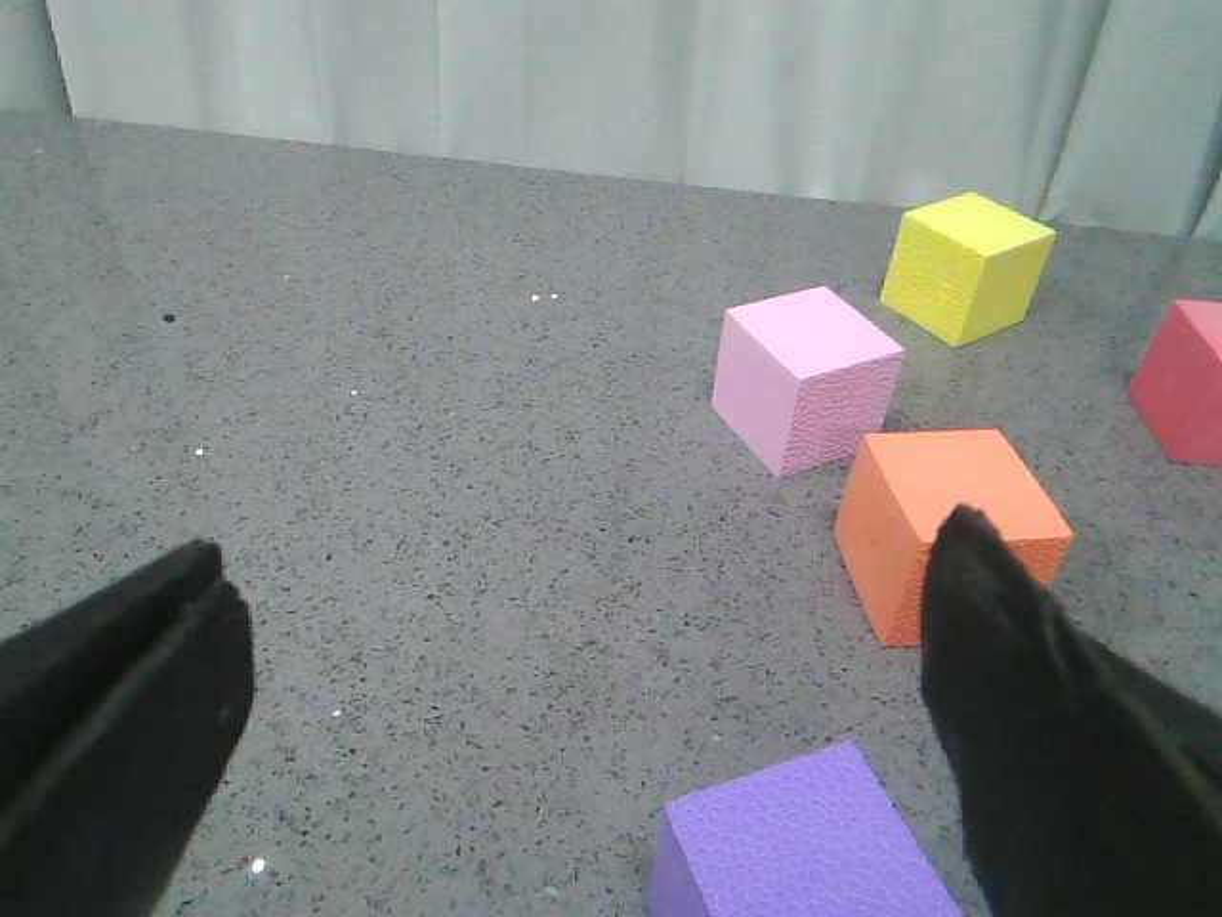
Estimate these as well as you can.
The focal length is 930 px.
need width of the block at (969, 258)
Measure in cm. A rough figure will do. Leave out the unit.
9
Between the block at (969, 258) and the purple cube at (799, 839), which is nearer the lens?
purple cube
